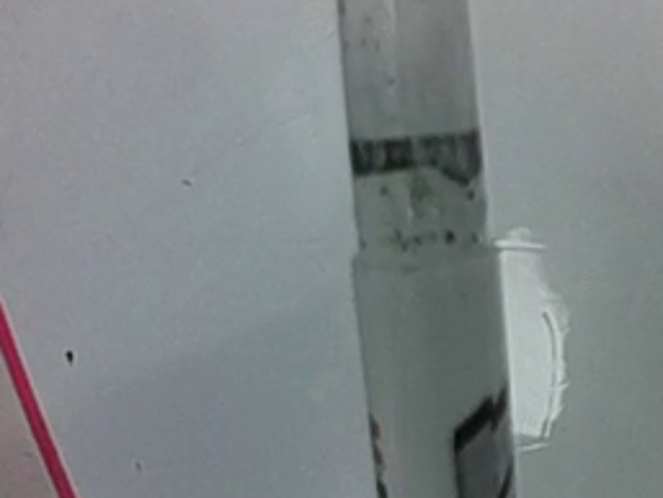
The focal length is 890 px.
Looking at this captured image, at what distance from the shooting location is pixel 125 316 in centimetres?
27.8

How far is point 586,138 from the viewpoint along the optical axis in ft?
0.791

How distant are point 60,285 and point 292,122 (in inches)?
3.68

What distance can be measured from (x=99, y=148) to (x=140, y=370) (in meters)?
0.073

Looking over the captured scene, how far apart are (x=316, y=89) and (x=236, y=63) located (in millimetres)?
28

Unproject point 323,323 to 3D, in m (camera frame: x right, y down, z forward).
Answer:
(-0.002, 0.022, 0.259)

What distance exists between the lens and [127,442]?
0.274 m

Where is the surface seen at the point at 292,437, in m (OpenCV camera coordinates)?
(-0.012, 0.055, 0.259)

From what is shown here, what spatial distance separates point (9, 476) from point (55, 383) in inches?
1.82

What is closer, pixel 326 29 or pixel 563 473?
pixel 563 473

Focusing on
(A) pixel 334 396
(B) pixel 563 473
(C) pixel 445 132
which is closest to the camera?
(C) pixel 445 132

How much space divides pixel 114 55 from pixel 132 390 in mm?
109

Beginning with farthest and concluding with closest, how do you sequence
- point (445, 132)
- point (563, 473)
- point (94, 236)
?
point (94, 236), point (563, 473), point (445, 132)

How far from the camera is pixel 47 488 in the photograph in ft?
0.997

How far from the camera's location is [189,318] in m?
0.271

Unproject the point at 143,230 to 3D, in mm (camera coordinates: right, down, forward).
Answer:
(-60, -6, 278)

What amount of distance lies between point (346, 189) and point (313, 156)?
1.5cm

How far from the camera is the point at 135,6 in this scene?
0.941 feet

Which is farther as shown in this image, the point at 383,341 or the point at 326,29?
the point at 326,29

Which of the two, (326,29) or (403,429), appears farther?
(326,29)

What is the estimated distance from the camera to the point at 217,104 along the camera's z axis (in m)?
0.275

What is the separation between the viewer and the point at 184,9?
0.281 m

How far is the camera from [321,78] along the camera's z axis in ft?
0.871
